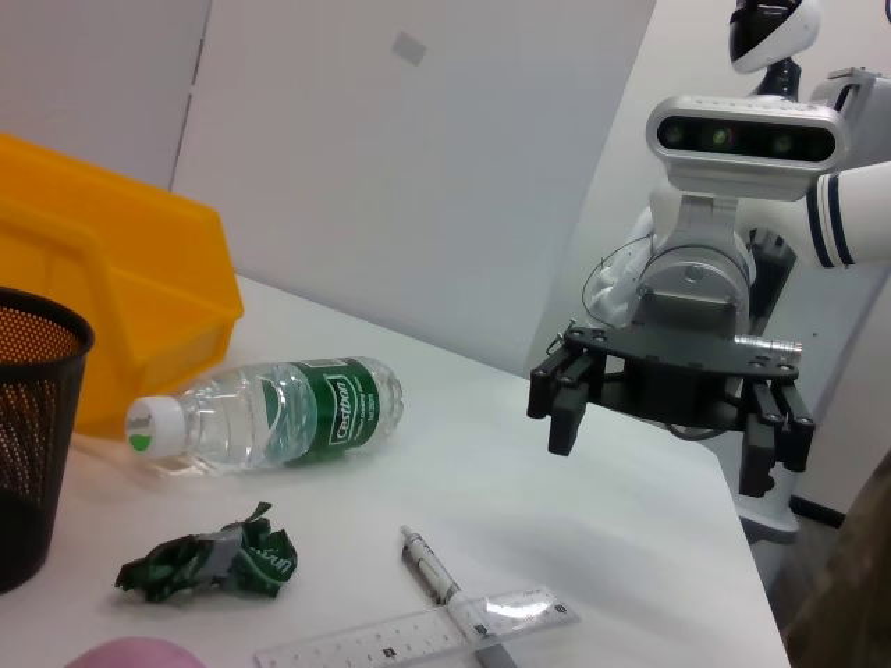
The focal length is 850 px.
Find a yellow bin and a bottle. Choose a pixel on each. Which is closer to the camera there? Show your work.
Yellow bin: at (96, 279), depth: about 43.4 cm
Bottle: at (273, 412), depth: about 47.9 cm
Depths: 43.4 < 47.9
Closer: yellow bin
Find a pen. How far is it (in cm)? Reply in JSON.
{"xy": [429, 565], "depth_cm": 44.4}
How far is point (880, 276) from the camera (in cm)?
200.9
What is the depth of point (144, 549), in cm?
40.1
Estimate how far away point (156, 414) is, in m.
0.435
